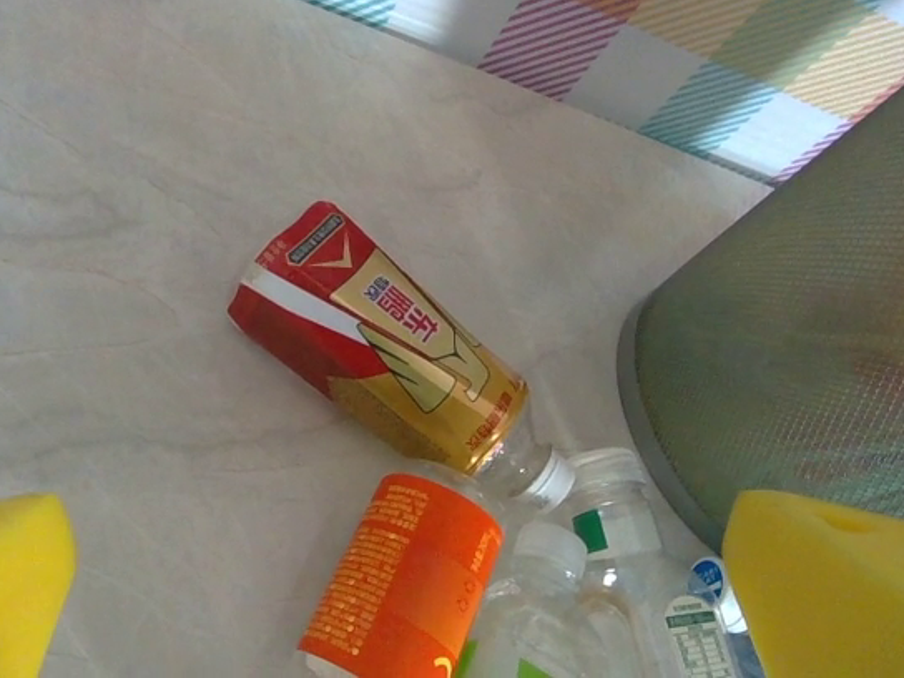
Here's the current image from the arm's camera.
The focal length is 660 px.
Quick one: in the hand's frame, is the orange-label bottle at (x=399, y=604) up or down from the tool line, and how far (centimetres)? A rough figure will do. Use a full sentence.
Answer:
The TCP, moving up or down in gripper coordinates to center on the orange-label bottle at (x=399, y=604), needs to go 14 cm down.
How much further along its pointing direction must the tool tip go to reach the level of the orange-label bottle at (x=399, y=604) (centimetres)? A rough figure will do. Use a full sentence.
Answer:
The approach-axis offset between the TCP and the orange-label bottle at (x=399, y=604) is 9 cm.
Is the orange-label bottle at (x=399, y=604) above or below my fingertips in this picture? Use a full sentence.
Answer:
In the picture, the orange-label bottle at (x=399, y=604) is below the fingertips.
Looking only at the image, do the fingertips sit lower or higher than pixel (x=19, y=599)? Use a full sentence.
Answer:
In the image, the fingertips appear higher than pixel (x=19, y=599).
